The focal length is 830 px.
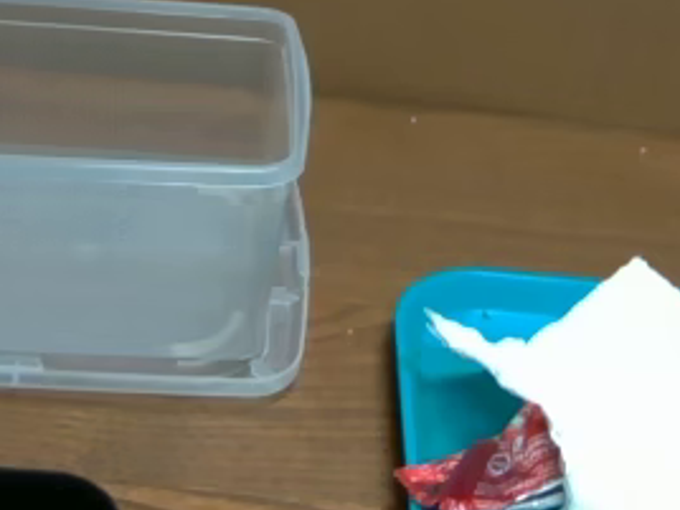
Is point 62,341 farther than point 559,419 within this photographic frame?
Yes

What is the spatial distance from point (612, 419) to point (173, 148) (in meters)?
0.275

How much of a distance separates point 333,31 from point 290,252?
0.235 metres

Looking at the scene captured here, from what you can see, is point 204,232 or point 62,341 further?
point 62,341

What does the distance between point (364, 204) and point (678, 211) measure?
0.200 m

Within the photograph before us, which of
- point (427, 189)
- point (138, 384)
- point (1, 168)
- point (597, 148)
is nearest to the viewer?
point (1, 168)

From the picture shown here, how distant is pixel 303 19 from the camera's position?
594 mm

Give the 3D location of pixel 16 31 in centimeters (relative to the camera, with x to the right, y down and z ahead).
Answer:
(-17.2, -11.9, 42.6)

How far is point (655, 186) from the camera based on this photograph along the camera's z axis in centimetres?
54.5

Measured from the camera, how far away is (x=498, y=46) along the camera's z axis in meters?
0.596

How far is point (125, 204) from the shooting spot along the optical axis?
0.289 meters

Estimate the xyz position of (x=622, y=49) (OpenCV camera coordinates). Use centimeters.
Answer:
(20.2, -14.7, 59.2)

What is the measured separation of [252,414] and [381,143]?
0.894 ft

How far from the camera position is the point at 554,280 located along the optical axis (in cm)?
40.7

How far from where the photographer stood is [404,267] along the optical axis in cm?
43.6

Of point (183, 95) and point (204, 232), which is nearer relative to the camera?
point (204, 232)

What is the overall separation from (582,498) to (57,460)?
0.187 meters

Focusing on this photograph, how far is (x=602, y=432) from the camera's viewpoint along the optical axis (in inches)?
12.01

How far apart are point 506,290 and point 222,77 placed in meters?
0.184

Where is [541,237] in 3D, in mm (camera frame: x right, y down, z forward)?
(115, -10, 476)

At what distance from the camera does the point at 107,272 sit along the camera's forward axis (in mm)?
315

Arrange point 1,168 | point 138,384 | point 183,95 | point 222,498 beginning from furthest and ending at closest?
1. point 183,95
2. point 138,384
3. point 222,498
4. point 1,168

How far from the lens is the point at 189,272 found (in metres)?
0.316
